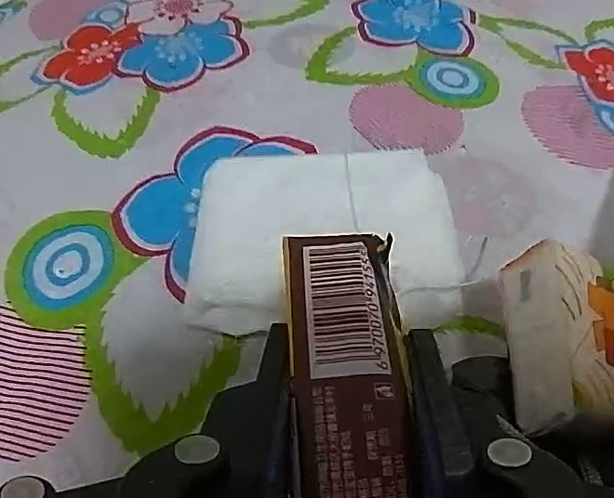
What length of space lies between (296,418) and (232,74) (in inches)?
8.87

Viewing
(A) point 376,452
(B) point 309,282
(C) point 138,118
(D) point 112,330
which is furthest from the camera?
(C) point 138,118

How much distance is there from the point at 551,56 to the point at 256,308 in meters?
0.23

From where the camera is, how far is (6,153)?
249mm

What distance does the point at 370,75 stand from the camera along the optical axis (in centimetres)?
28.3

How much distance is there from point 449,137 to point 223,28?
153 millimetres

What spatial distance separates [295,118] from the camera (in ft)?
0.86

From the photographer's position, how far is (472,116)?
261 millimetres

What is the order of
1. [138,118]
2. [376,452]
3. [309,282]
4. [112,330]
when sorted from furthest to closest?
[138,118], [112,330], [309,282], [376,452]

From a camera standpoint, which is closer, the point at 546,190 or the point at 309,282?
the point at 309,282

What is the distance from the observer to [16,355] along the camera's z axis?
7.30 inches

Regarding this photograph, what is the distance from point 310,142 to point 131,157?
0.265 feet

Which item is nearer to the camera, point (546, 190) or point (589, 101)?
point (546, 190)

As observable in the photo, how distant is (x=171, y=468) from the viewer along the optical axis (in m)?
0.08

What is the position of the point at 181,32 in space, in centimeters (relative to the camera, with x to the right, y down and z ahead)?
(-7.5, -12.5, 31.4)

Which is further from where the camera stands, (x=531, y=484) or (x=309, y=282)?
(x=309, y=282)

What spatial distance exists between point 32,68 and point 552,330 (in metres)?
0.30

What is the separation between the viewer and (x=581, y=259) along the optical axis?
14.1cm

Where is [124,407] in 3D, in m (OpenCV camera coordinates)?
(-0.059, 0.052, 0.174)

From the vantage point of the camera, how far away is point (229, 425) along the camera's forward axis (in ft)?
0.30

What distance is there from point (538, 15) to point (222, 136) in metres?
0.23

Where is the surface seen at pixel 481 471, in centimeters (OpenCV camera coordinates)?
(2.4, 3.3, 7.6)

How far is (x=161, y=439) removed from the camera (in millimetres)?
167
